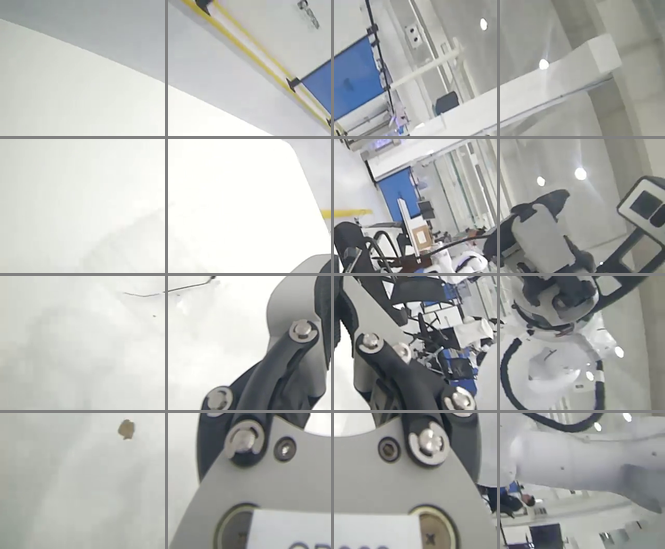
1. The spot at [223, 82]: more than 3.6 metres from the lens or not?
No.
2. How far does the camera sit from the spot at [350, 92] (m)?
The photo places the spot at [350, 92] at a depth of 3.48 metres.
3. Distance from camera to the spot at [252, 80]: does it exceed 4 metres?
No.
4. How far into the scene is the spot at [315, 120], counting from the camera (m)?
The distance from the camera to the spot at [315, 120] is 3.55 metres.
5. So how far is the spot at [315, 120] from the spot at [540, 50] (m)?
The straight-line distance between the spot at [315, 120] and the spot at [540, 50] is 3.67 metres.
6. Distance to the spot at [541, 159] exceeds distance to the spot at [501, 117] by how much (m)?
The camera's distance to the spot at [541, 159] is greater than its distance to the spot at [501, 117] by 0.72 metres.
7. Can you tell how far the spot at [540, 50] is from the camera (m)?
Measured from the camera, the spot at [540, 50] is 3.42 metres away.
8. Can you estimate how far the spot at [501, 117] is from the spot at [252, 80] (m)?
The spot at [501, 117] lies at a distance from the spot at [252, 80] of about 3.97 metres.
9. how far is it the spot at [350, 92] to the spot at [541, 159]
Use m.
The distance from the spot at [350, 92] to the spot at [541, 159] is 3.98 metres.
